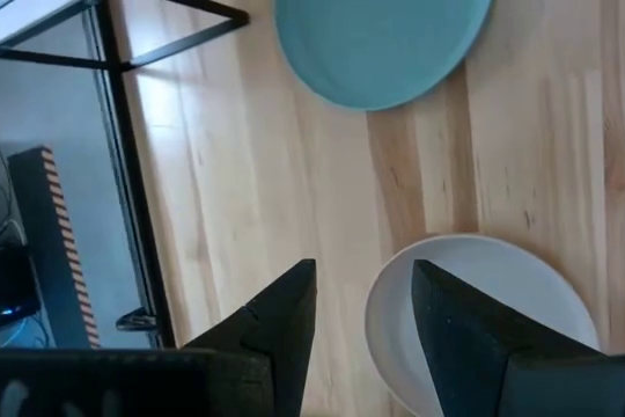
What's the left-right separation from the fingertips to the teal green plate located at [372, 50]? 2.1 cm right
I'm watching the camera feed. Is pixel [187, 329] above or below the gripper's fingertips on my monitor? below
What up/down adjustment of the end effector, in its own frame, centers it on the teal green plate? 7.6 cm up
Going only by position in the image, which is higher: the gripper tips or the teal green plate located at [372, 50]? the teal green plate located at [372, 50]
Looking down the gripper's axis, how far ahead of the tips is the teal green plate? 25.4 cm
